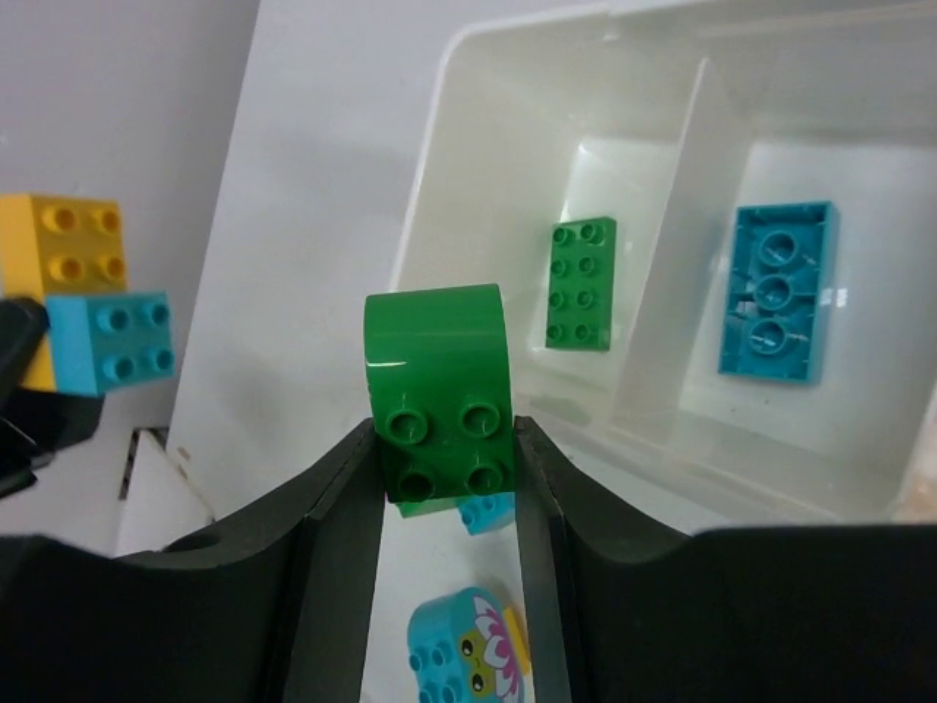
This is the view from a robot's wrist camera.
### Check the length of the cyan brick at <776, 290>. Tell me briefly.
From one end to the other, the cyan brick at <776, 290> is roughly 6.4 cm.

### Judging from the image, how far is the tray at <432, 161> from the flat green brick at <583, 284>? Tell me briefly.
distance from the tray at <432, 161> to the flat green brick at <583, 284> is roughly 9.2 cm

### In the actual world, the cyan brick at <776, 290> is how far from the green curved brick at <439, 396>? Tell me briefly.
The cyan brick at <776, 290> and the green curved brick at <439, 396> are 14.9 cm apart.

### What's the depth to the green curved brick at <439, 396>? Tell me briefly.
The z-distance from the camera to the green curved brick at <439, 396> is 12.8 cm.

